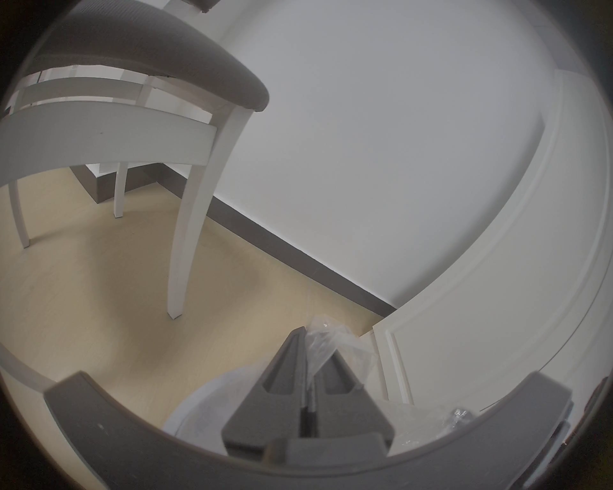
Identify the one closer to the camera: point (167, 174) or point (204, 359).
=> point (204, 359)
How much distance separates the camera from point (387, 182)? Give it in inches.
=> 20.0 inches
Is distance camera to point (231, 229) smaller than 40 inches? Reply YES or NO.
=> YES
